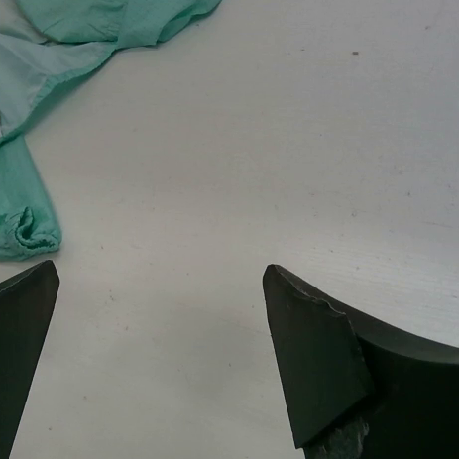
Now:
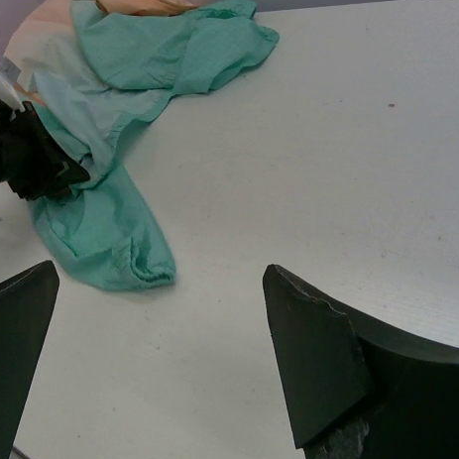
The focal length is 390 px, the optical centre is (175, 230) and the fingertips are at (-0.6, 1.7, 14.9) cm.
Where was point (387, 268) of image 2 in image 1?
[358, 228]
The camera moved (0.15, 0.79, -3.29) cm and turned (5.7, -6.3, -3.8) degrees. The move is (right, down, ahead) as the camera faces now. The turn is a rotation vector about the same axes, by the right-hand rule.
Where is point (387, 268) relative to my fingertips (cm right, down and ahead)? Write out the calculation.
Match in image 1: (358, 228)
Lens distortion: small
With the camera's turn undone = (358, 228) rotated by (-5.7, 6.3, 3.8) degrees = (413, 282)
Shift in x = 413 - 387 = 26 px
Pixels from centre = 413 - 175 = 238 px
Depth = (focal length · move right - pixels from centre · move ahead) / shift = (390 · 0.15 - 238 · (-3.29)) / 26 = (58.5 - (-783.02)) / 26 = 841.52 / 26 = 32.4 cm
Right of the camera ≈ 17.8 cm
Down from the camera ≈ 3.1 cm
From the fingertips = (right, down, depth) - fingertips = (17.8, 3.1, 32.4) - (-0.6, 1.7, 14.9) = (18.4, 1.4, 17.5) cm
Between the fingers? no
